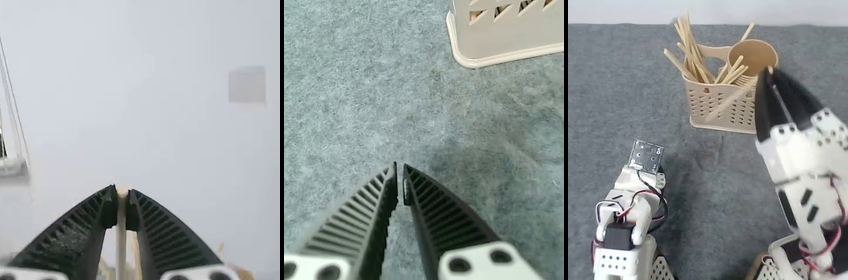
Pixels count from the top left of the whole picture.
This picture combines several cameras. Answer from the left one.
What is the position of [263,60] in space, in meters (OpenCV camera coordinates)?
(0.198, -0.127, 0.423)

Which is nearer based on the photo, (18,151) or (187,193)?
(187,193)

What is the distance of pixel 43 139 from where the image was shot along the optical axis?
640 mm

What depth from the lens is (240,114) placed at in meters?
0.462

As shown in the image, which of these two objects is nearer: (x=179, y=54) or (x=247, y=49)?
(x=247, y=49)

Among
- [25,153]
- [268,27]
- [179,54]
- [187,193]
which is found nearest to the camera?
[268,27]

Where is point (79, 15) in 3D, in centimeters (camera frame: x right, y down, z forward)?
(-12.4, -25.3, 53.6)

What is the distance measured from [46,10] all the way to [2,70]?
184 mm

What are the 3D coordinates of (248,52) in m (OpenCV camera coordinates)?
(0.176, -0.143, 0.430)

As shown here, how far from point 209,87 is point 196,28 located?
0.104 metres

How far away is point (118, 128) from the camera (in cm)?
56.1

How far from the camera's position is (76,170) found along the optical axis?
0.626 metres

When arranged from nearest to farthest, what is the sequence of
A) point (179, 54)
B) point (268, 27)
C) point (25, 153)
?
point (268, 27)
point (179, 54)
point (25, 153)

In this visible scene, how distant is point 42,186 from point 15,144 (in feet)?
0.425

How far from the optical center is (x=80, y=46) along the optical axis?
0.552m

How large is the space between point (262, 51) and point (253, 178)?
219 millimetres

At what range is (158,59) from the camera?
495mm

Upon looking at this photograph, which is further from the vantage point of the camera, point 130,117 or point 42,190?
point 42,190

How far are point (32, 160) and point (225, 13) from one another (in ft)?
1.764

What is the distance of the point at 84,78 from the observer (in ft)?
1.855

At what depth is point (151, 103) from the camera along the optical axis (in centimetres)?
52.3

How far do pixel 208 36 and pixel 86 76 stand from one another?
0.260 m

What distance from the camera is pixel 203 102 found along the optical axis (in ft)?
1.585
